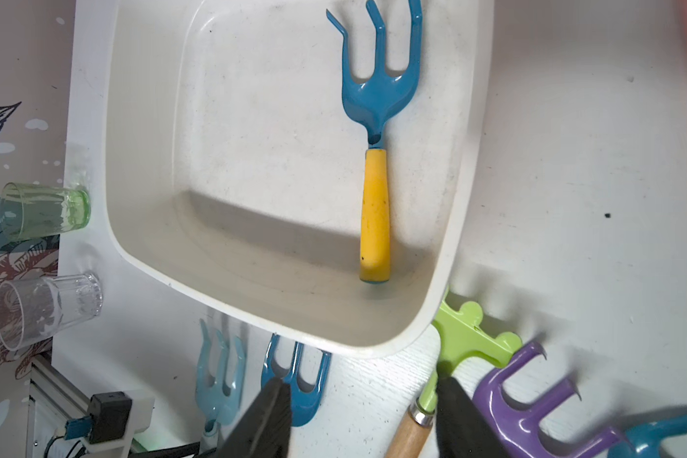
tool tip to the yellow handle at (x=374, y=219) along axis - 17.0 cm
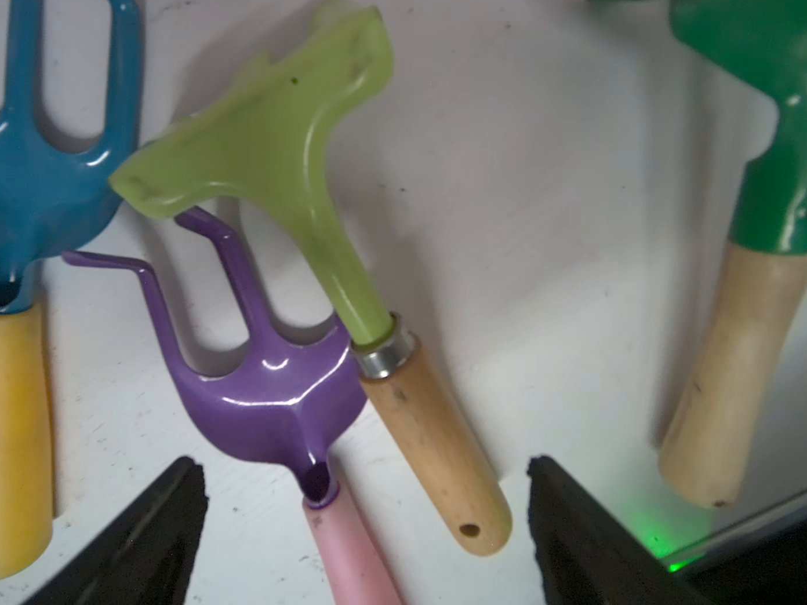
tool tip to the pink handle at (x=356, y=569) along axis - 1.8 cm
